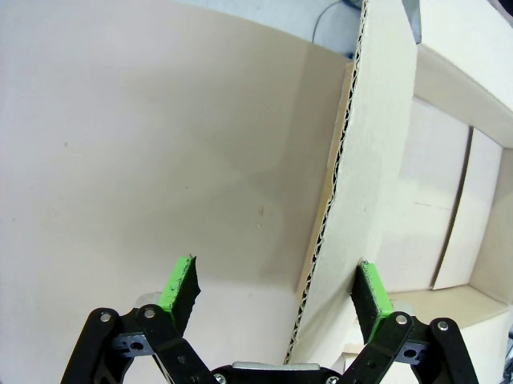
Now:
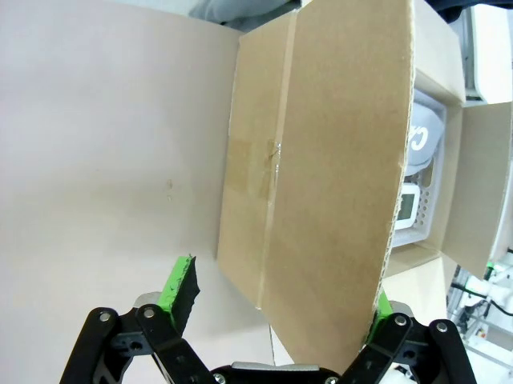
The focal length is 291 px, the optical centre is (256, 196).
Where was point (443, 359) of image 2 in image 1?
on the gripper
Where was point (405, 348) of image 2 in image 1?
on the gripper
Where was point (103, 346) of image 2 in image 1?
on the gripper
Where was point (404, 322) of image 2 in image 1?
on the gripper
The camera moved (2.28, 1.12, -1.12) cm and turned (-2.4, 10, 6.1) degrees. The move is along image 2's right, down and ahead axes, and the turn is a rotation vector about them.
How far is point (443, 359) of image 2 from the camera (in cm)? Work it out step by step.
Match in image 1: it moves with the camera, so can't triangulate
Depth ≈ 6.9 cm
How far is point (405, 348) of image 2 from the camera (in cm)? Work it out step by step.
Match in image 1: it moves with the camera, so can't triangulate
Depth ≈ 8.6 cm
